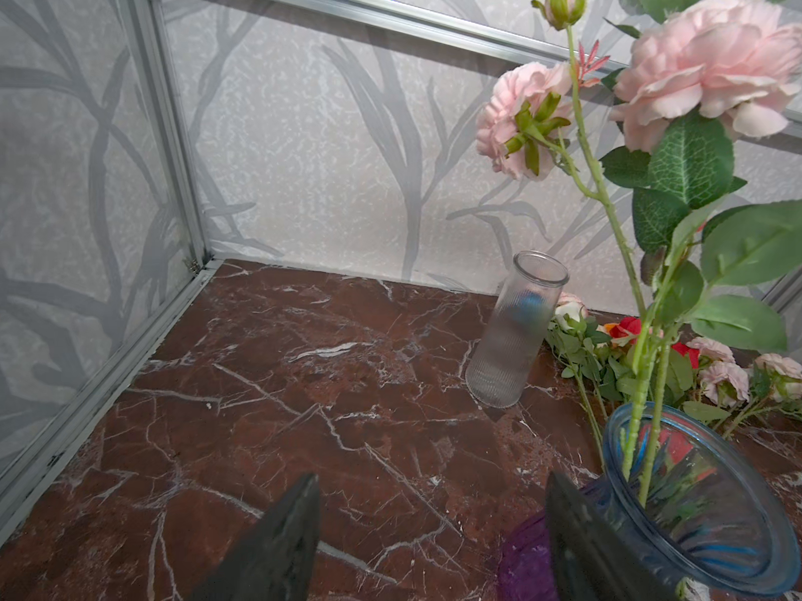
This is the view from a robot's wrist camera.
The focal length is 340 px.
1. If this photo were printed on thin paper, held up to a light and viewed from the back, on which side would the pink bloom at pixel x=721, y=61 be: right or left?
left
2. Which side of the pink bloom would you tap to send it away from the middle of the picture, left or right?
left
